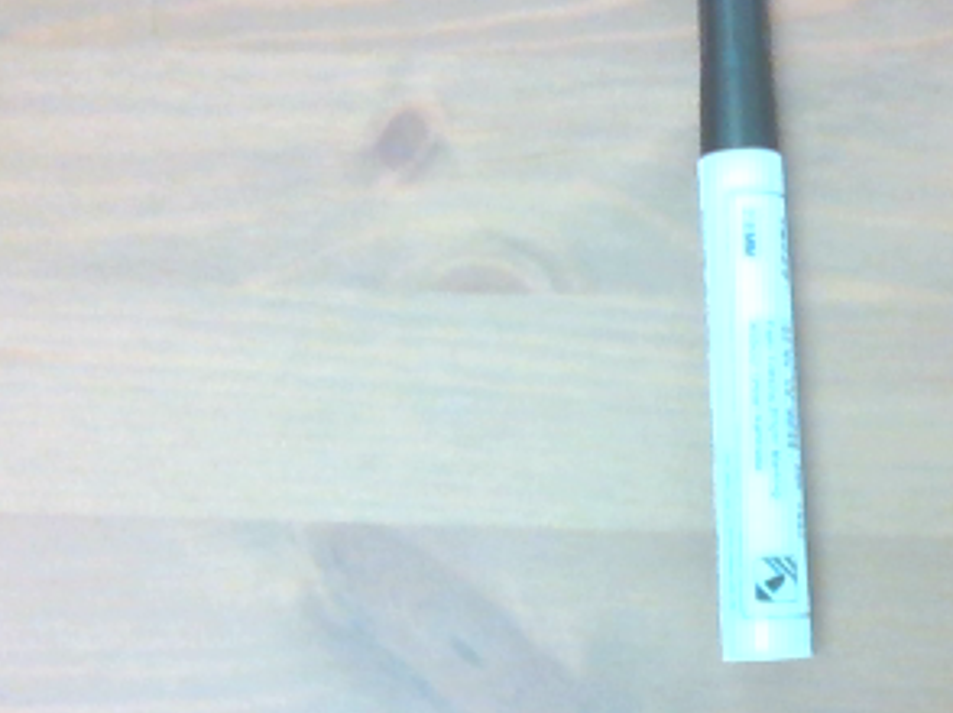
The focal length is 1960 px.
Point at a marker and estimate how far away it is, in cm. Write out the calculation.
Pixel: (763, 516)
Edge pixels: (707, 303), (788, 299)
Size in the image = √((788 − 707)² + (303 − 299)²) = 81 px
True size ≈ 1.5 cm
Distance = focal length × true size ÷ size in the image = 1960 × 1.5 ÷ 81 = 36.3 cm
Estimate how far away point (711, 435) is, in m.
0.370
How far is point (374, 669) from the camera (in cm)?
37.6
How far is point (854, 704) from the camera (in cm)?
37.3
